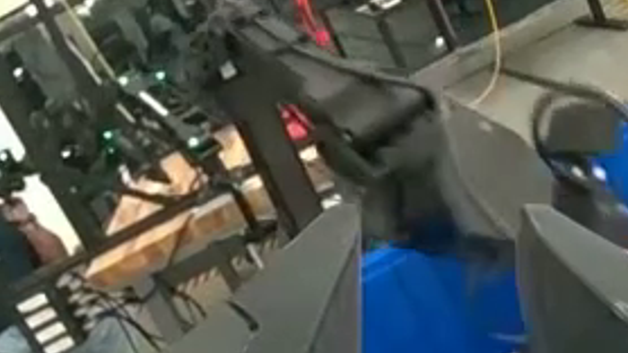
Of the surface at (380, 159) and the surface at (62, 281), the one sitting further away is the surface at (62, 281).
Between the surface at (25, 340) and the surface at (430, 55), the one more in the foreground is the surface at (25, 340).
Of the surface at (265, 114) and the surface at (624, 26), the camera is closer to the surface at (265, 114).
The camera sees the surface at (193, 177) at a depth of 6.9 feet.
The direct distance between the surface at (25, 340) and the surface at (624, 26) works out to 13.3 feet.
